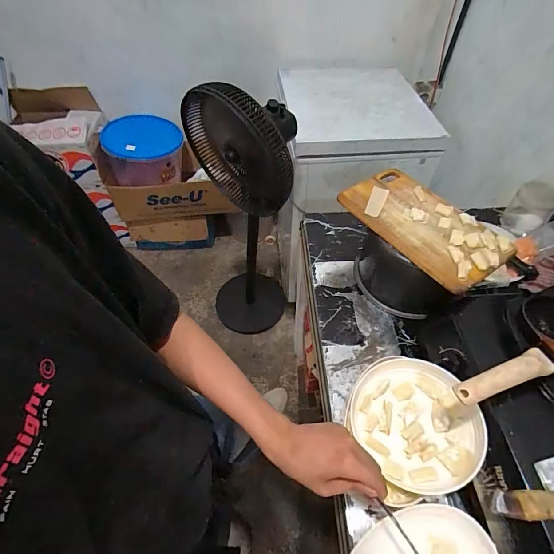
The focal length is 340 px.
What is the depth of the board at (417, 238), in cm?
67.3
